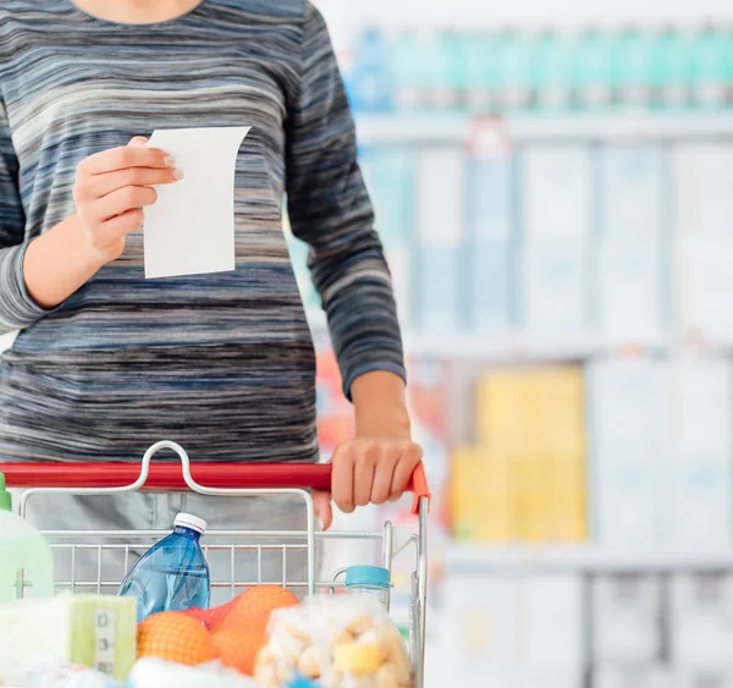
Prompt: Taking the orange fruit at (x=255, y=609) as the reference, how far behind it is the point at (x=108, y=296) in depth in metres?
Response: Roughly 0.33 m

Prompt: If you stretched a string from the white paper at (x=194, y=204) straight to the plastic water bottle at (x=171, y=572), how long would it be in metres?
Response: Roughly 0.36 m

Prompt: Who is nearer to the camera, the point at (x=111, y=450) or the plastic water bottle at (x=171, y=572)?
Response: The plastic water bottle at (x=171, y=572)

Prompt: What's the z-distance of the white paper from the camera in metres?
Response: Roughly 1.69 m

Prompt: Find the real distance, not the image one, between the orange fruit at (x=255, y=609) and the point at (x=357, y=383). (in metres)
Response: Roughly 0.42 m

